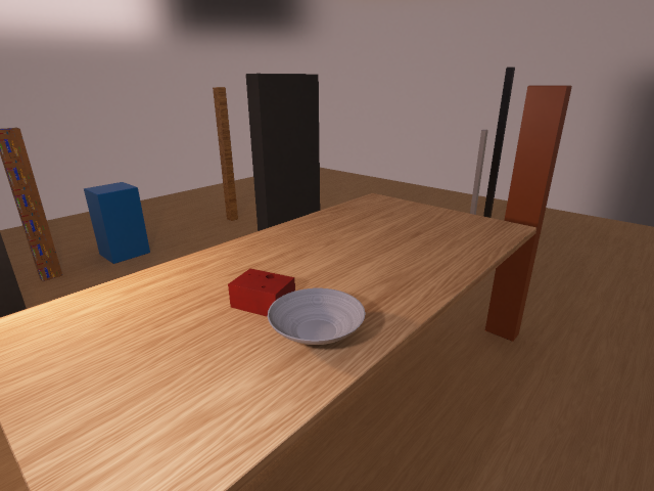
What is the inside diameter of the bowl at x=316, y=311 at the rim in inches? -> 9.4
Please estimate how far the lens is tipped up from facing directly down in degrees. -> 67
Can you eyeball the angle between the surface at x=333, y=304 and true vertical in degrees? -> 52
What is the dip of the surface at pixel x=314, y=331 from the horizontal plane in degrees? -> 0
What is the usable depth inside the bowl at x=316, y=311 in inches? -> 2.3
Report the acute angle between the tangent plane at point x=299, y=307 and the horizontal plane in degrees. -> 36
